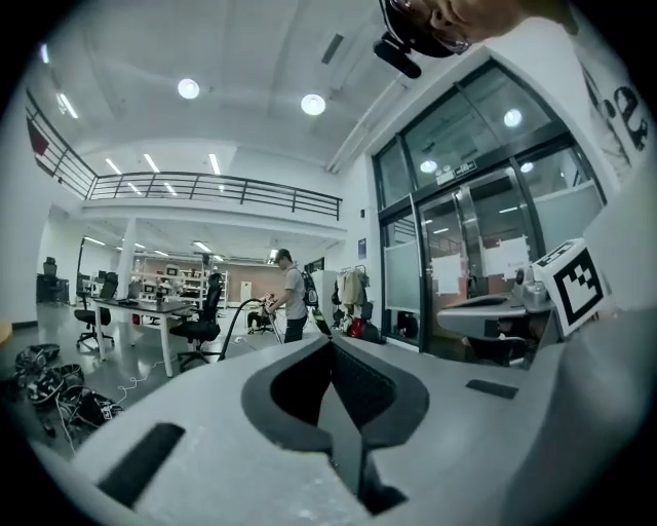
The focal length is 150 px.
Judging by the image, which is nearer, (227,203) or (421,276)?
(421,276)

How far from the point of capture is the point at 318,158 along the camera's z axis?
4371 millimetres

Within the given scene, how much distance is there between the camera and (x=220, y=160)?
4.498 m

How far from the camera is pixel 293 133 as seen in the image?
3.658 metres

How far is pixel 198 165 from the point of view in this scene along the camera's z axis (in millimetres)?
4531

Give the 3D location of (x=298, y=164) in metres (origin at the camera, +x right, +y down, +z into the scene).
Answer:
(-0.926, -2.994, 4.259)

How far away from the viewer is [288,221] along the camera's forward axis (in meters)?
3.620

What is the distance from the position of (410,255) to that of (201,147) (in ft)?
23.658

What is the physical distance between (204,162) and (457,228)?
806.0 centimetres

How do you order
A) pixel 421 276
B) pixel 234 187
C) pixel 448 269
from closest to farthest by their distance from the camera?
pixel 448 269, pixel 421 276, pixel 234 187

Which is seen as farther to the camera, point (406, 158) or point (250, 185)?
point (250, 185)

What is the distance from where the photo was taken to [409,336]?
2.522 m

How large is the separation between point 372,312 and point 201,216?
425.7 cm

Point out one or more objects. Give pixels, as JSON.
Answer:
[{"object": "person", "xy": [294, 297]}]

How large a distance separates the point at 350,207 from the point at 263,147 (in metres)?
3.142

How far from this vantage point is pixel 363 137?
3343mm

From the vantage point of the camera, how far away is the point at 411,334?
2.494 metres

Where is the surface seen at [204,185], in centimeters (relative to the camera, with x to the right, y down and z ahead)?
(-311.8, -193.5, 304.8)
